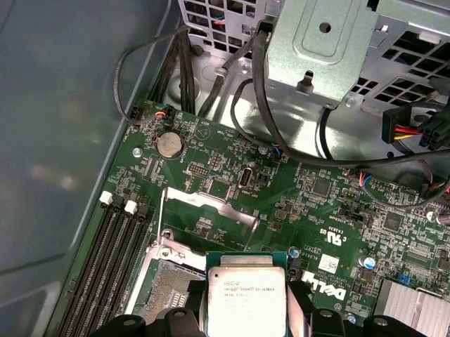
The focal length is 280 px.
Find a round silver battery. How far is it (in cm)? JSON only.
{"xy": [169, 144], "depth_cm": 21.9}
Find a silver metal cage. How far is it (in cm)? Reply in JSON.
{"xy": [323, 42], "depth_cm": 14.1}
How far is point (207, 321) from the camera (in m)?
0.144
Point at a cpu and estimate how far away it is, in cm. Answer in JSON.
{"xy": [245, 295], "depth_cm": 14.9}
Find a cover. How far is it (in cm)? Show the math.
Position in the image: (211, 205)
Opposite edges: (166, 190), (258, 222)
Size in the image = √((258 - 166)² + (222 - 190)²) = 97 px
True size ≈ 7.6 cm
Depth = focal length · true size / size in the image = 280 · 7.6 / 97 = 21.9 cm
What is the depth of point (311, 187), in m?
0.215
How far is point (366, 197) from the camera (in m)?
0.212
